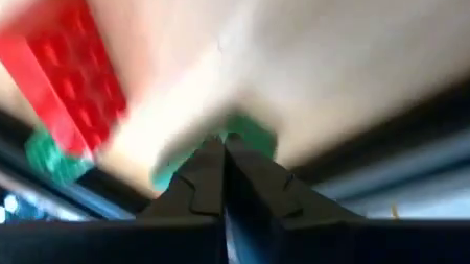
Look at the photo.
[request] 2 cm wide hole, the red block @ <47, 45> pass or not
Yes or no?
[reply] no
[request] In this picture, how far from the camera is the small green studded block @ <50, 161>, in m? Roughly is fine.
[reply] around 0.19 m
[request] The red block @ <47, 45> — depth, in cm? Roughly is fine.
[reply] around 11 cm
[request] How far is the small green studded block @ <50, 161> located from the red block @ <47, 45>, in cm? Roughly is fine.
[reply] around 10 cm
